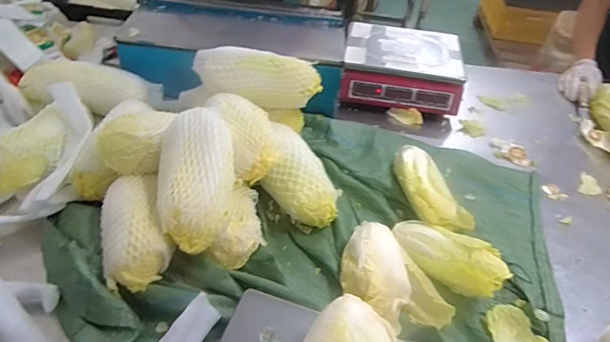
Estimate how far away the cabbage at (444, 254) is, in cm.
74.7
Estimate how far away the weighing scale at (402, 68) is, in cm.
115.0
